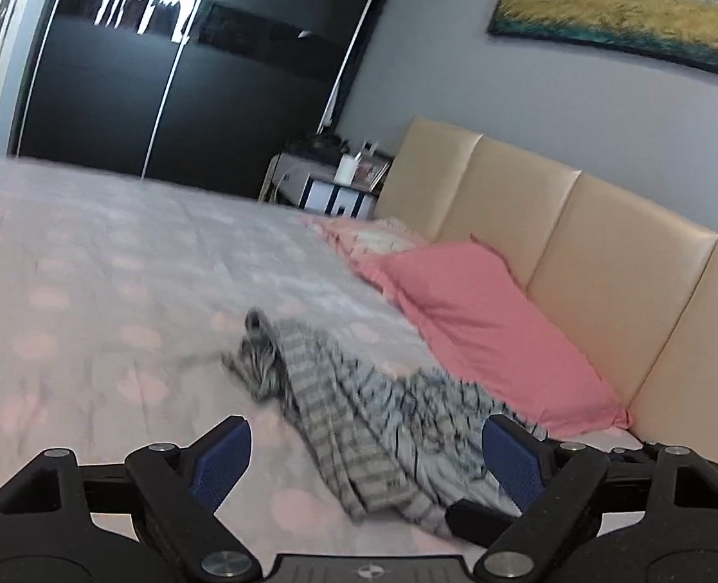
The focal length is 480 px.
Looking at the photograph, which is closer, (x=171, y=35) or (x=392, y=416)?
(x=392, y=416)

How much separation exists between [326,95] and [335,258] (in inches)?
60.85

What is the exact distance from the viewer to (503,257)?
146.3 centimetres

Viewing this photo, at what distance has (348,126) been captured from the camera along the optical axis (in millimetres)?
2667

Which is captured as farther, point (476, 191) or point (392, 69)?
point (392, 69)

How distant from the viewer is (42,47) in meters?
1.825

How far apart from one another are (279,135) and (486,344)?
1999 millimetres

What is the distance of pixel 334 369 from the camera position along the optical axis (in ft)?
2.222

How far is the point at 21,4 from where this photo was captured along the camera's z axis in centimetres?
160.4

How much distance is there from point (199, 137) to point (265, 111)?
389 mm

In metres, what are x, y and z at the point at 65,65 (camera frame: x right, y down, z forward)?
(-1.504, -1.170, 1.935)

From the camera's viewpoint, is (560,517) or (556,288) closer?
(560,517)

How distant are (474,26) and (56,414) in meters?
2.071

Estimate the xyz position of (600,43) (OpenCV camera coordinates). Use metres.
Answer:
(0.778, -0.819, 1.278)

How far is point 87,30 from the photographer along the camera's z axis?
190.3 centimetres

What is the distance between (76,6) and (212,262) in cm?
189.5

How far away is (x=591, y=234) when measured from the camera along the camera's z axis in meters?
1.205

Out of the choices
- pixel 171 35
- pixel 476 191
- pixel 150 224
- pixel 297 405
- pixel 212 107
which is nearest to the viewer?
pixel 297 405

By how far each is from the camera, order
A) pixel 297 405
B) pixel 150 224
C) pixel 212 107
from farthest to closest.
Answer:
pixel 212 107 > pixel 150 224 > pixel 297 405

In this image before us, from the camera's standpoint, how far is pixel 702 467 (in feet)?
0.246

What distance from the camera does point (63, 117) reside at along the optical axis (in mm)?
2051

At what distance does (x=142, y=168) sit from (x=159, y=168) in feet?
0.320

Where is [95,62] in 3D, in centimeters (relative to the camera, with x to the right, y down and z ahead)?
(-135.1, -118.9, 200.1)
